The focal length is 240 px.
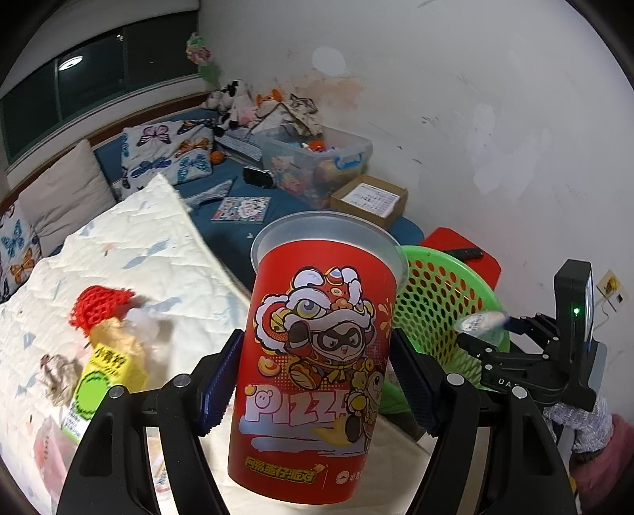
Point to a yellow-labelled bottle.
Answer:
(107, 369)

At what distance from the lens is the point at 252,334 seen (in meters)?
0.09

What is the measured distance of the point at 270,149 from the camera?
0.92 metres

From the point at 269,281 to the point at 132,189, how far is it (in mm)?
1447

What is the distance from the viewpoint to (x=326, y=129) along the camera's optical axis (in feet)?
3.26

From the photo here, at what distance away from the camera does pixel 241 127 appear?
46.97 inches

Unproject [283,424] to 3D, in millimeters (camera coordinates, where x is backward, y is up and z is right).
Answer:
(-71, -53, -11)

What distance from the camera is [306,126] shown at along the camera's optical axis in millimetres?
975

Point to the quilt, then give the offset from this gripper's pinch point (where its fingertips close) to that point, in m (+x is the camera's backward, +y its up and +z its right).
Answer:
[139,246], offset (-0.187, 0.073, -0.285)

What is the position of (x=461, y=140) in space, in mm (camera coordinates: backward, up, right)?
(-619, 427, 480)

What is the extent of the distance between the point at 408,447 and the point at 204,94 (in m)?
2.10

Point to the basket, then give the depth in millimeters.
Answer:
(444, 285), 401 millimeters

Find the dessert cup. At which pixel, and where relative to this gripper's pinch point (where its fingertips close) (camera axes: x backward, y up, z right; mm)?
(480,321), offset (-106, -26, 194)

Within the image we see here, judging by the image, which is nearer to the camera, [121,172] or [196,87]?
[121,172]

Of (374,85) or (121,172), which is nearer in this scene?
(374,85)

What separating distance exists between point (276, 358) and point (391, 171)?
972 mm

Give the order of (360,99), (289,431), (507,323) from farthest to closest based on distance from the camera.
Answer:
1. (360,99)
2. (507,323)
3. (289,431)

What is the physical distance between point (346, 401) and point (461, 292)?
0.39 meters

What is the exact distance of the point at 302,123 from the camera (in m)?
0.98

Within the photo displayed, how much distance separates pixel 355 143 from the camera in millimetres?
914

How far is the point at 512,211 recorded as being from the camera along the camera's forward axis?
1.953ft
